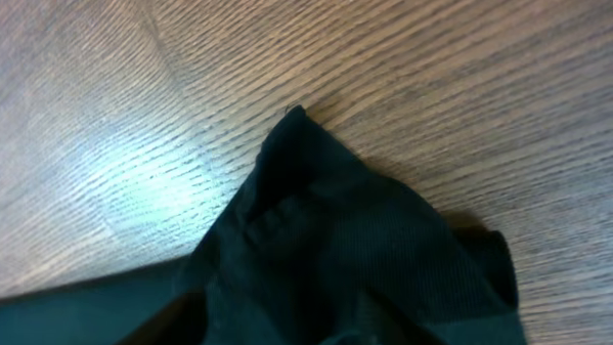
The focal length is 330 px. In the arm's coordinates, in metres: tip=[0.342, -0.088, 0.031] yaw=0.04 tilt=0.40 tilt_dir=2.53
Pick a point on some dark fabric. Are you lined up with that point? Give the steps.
Dark fabric: at (337, 273)
Where the gripper would land: (314, 252)
Offset right in the picture ≈ 0.010 m
Offset up in the picture ≈ -0.007 m
Picture right, in the arm's axes = (cos(yaw), sin(yaw)) = (cos(0.04), sin(0.04)) = (0.999, 0.040)
Picture up, in the arm's axes = (-sin(yaw), cos(yaw)) = (-0.040, 0.999)
Move = offset right · picture right + offset up · picture up = 0.010 · (0.999, 0.040) + (-0.007) · (-0.040, 0.999) = (0.010, -0.007) m
Target = tip + move = (0.342, -0.088) + (0.010, -0.007) = (0.352, -0.095) m
Distance to move = √(0.010² + (-0.007)²) = 0.012 m
Lined up (within 0.02 m)? 0.012 < 0.02, so yes
